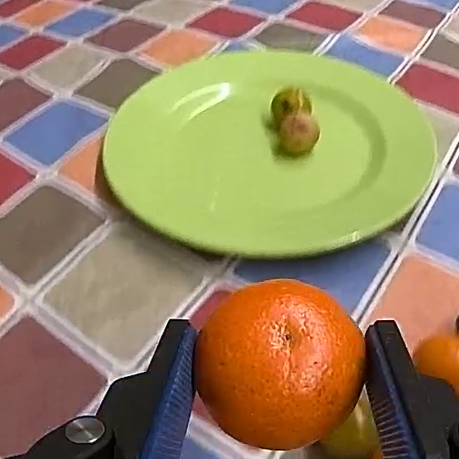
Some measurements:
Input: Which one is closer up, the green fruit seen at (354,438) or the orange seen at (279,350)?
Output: the orange
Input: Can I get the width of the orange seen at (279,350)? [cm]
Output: ~3.6 cm
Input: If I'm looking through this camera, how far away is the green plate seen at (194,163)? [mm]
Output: ~338 mm
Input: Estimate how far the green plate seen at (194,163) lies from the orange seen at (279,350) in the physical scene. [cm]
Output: ~25.1 cm
